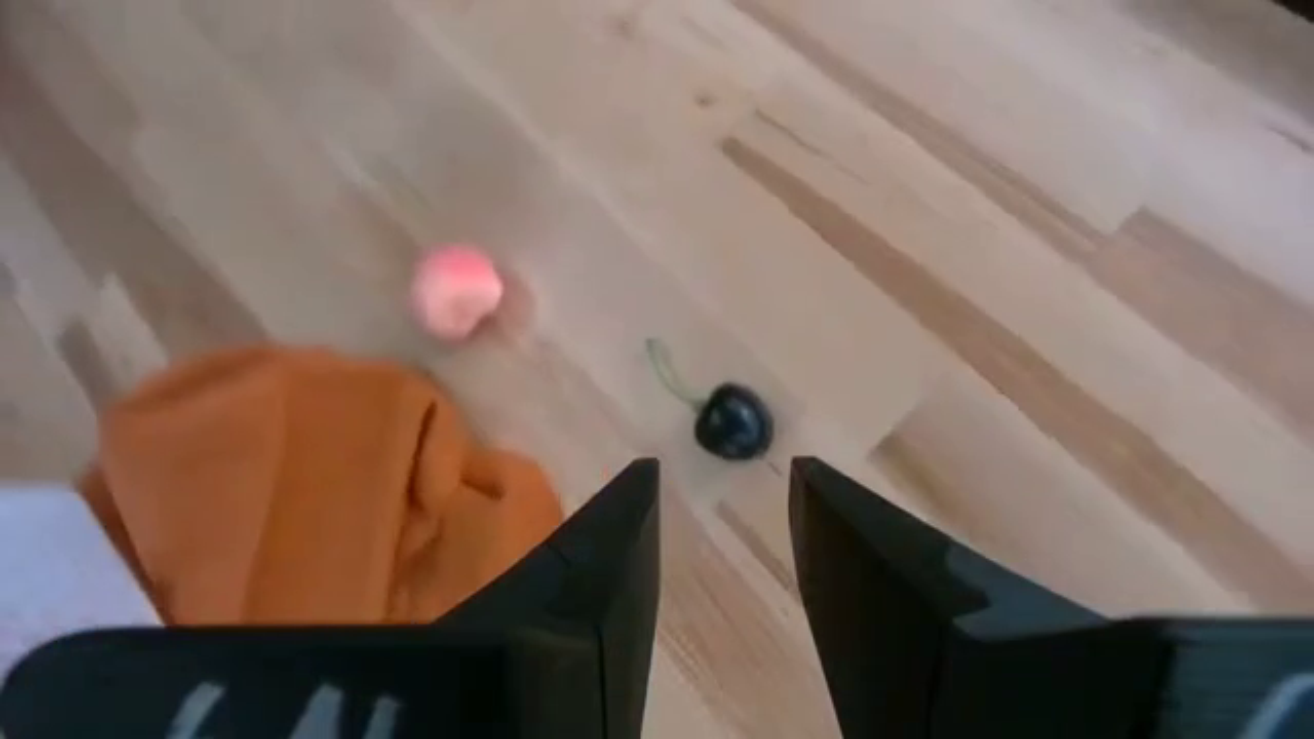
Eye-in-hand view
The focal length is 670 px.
Measure the width of the pale pink ball at (458,288) from the image.
A: 1.5 centimetres B: 3.2 centimetres
Answer:
B
the depth at the dark cherry at (731,430)?
A: 9.1 centimetres B: 13.7 centimetres C: 20.6 centimetres
Answer:
C
Would you mind estimating how wide the dark cherry at (731,430) is?
A: 5.1 centimetres B: 2.4 centimetres
Answer:
B
